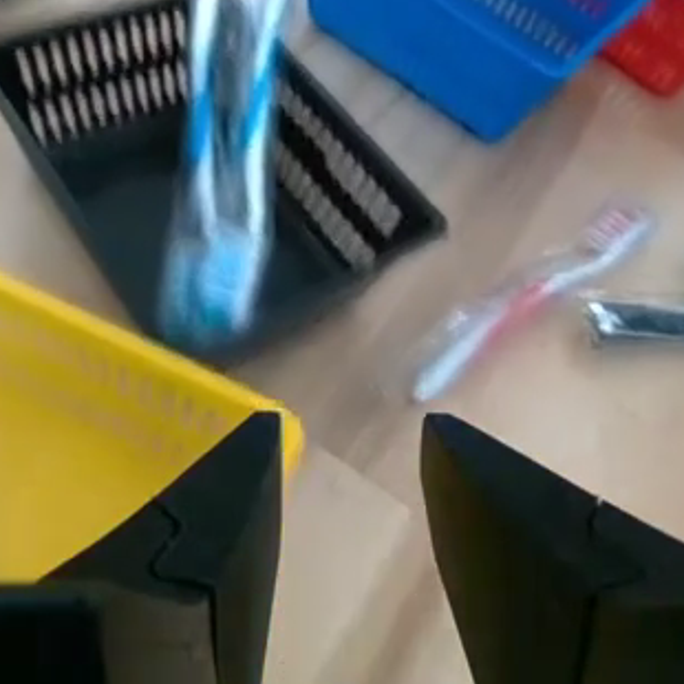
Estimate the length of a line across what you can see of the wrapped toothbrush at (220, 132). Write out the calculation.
True size ≈ 3.4 cm
Opposite edges: (187, 129), (275, 138)
Size in the image = √((275 - 187)² + (138 - 129)²) = 88 px
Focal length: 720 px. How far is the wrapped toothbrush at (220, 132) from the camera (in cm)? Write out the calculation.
Distance = focal length × true size / size in the image = 720 × 3.4 / 88 = 27.8 cm
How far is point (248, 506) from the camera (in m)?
0.076
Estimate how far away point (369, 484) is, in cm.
25.3
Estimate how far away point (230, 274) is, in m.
0.243
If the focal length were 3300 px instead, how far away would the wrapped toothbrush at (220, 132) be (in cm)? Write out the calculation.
Distance = focal length × true size / size in the image = 3300 × 3.4 / 88 = 127.5 cm
